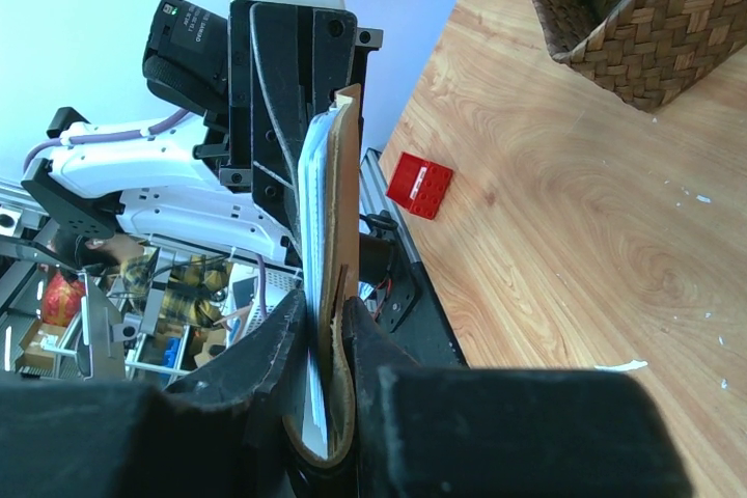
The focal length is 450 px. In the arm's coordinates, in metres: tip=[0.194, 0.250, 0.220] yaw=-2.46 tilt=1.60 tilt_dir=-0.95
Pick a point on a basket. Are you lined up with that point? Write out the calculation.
Basket: at (643, 46)
Spot straight below the gripper: (715, 412)
Gap right in the picture ≈ 0.094 m (as if seen from straight overhead; perspective puts the point's pixel left of the landing spot)
Gap up in the picture ≈ 0.166 m
Picture right, in the arm's axes = (cos(yaw), sin(yaw)) = (cos(-2.46), sin(-2.46)) = (-0.777, -0.630)
Picture up, in the arm's axes = (-sin(yaw), cos(yaw)) = (0.630, -0.777)
Move = gap right * picture right + gap up * picture up = 0.094 * (-0.777, -0.630) + 0.166 * (0.630, -0.777) = (0.032, -0.188) m
New position = tip + move = (0.194, 0.250) + (0.032, -0.188) = (0.226, 0.062) m
Distance to move = sqrt(0.032^2 + (-0.188)^2) = 0.191 m
Lined up (within 0.02 m)? 0.191 >= 0.02, so no
